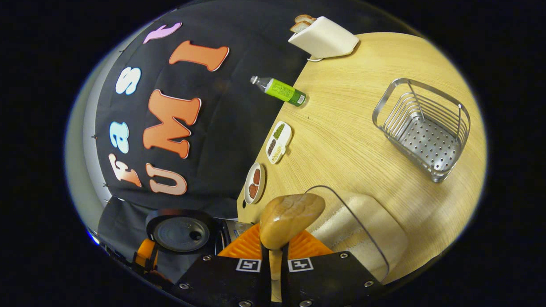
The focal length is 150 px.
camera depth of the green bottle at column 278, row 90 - 0.396 m
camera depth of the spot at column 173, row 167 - 0.671 m
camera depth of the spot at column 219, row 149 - 0.731 m
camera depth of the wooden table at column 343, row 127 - 0.283 m
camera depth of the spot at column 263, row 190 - 0.581 m
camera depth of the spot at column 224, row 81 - 0.564 m
